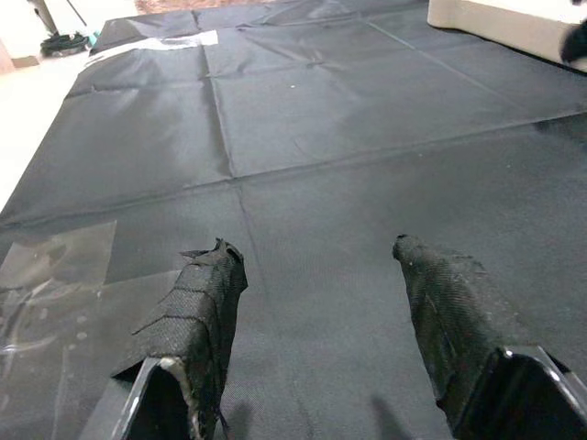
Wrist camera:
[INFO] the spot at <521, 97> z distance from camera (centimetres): 30.7
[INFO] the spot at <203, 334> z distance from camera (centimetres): 6.8
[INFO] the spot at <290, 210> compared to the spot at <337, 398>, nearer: spot at <337, 398>
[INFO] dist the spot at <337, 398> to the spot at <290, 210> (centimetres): 10.8
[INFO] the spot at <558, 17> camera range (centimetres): 36.5
